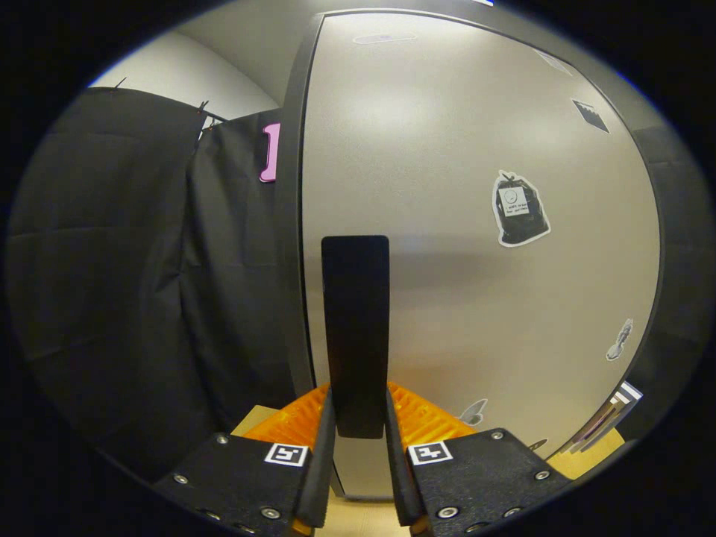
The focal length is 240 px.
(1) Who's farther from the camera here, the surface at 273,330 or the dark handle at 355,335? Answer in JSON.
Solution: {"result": "surface at 273,330"}
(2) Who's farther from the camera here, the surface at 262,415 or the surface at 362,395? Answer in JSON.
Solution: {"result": "surface at 262,415"}
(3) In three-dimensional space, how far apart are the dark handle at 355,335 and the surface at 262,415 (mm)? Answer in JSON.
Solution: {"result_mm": 685}
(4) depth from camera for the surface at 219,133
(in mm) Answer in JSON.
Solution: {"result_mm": 785}
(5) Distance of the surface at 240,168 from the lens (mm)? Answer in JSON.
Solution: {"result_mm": 775}
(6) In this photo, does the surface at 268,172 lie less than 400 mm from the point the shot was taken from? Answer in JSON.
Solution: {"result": false}
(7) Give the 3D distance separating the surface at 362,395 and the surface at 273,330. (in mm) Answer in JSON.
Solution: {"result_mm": 659}
